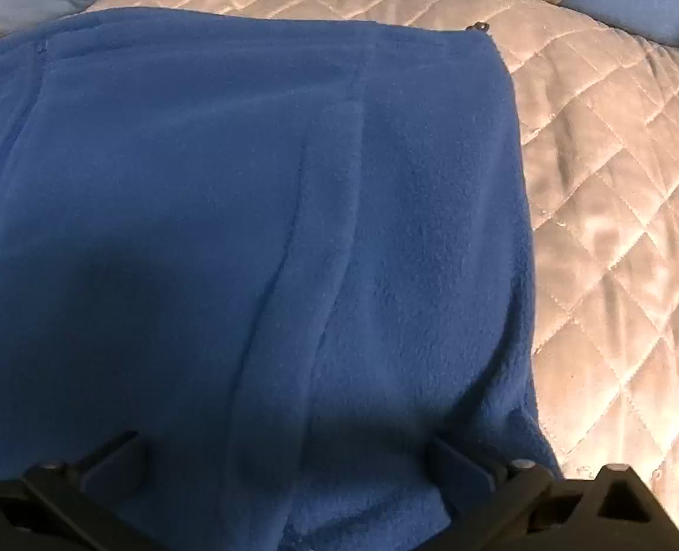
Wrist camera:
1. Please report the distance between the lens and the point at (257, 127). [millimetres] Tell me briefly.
The z-distance from the camera to the point at (257, 127) is 158mm.
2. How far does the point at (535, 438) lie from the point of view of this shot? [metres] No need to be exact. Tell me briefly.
From the lens, the point at (535, 438) is about 0.12m away.
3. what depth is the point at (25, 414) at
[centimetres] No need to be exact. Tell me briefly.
The distance between the lens and the point at (25, 414) is 11cm.
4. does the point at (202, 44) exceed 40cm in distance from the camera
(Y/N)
N
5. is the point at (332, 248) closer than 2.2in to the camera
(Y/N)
N
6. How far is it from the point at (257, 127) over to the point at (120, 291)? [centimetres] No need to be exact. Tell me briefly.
A string stretched from the point at (257, 127) to the point at (120, 291) would measure 8cm.
